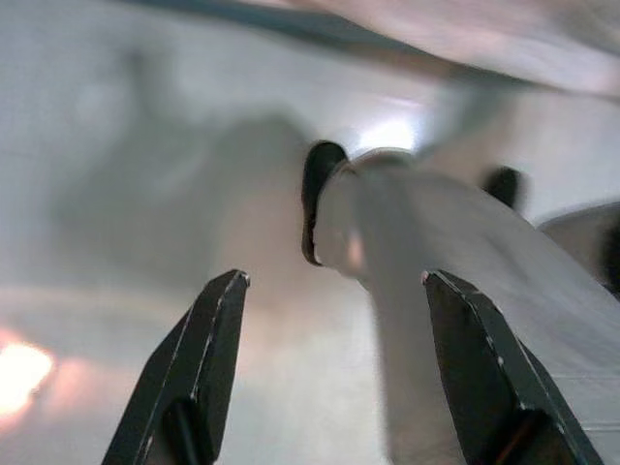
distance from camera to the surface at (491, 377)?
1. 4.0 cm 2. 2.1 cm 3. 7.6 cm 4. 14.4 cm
3.
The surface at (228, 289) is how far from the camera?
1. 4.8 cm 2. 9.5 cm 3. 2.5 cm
2.
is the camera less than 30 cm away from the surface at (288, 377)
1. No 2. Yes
1.
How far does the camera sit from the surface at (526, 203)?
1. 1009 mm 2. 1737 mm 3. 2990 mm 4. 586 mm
4.
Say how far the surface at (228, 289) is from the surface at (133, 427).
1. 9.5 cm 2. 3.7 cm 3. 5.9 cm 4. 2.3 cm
2.
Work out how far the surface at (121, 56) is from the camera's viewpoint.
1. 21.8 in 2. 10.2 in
1.
